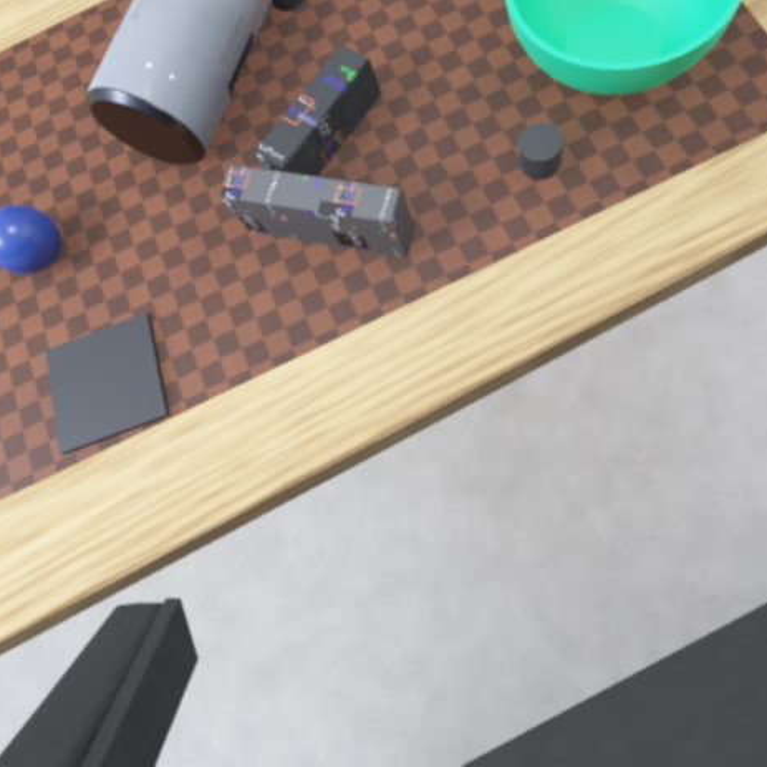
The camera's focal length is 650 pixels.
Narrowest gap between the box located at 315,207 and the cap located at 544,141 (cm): 7 cm
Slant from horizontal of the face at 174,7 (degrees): 22°
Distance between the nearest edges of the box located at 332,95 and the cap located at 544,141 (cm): 10 cm
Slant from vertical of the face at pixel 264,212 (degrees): 0°
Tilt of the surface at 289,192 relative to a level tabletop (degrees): 0°
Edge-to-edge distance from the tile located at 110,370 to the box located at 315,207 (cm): 8 cm
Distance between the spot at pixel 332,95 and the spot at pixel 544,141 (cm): 12 cm
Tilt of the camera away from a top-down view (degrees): 20°
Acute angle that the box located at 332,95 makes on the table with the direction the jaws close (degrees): 55°
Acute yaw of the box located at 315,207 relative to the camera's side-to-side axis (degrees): 15°
